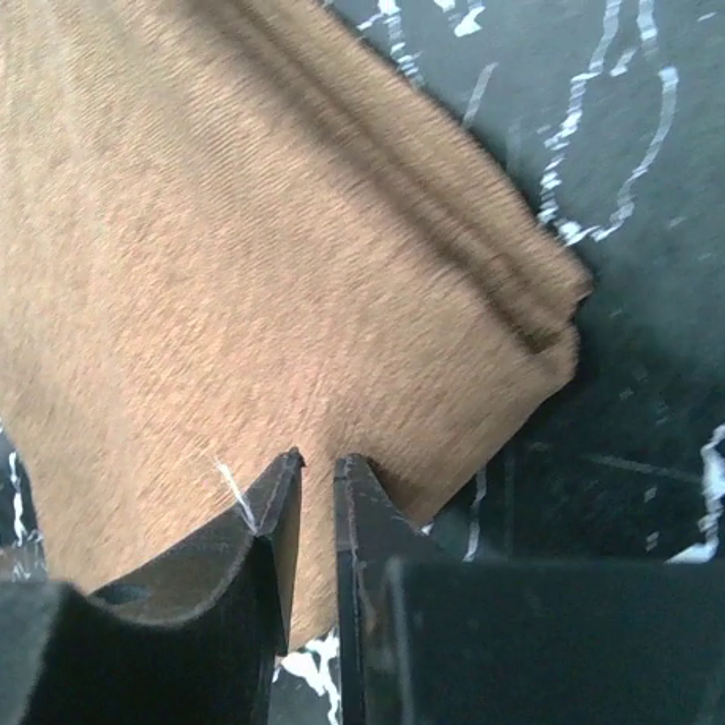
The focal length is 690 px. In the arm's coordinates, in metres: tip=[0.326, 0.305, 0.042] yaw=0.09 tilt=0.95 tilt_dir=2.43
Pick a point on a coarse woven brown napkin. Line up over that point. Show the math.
Coarse woven brown napkin: at (266, 277)
Going straight down, the gripper lands at: (381, 441)
Error right in the image ≈ -0.029 m
Error up in the image ≈ 0.039 m
Image right, in the arm's axes = (cos(yaw), sin(yaw)) = (cos(0.09), sin(0.09)) = (0.996, 0.090)
Image up, in the arm's axes = (-sin(yaw), cos(yaw)) = (-0.090, 0.996)
Move = error right × image right + error up × image up = -0.029 × (0.996, 0.090) + 0.039 × (-0.090, 0.996) = (-0.032, 0.036) m
Target = tip + move = (0.326, 0.305) + (-0.032, 0.036) = (0.294, 0.341) m
Distance to move = √((-0.032)² + 0.036²) = 0.048 m
Already lined up (within 0.02 m)? 0.048 ≥ 0.02, so no
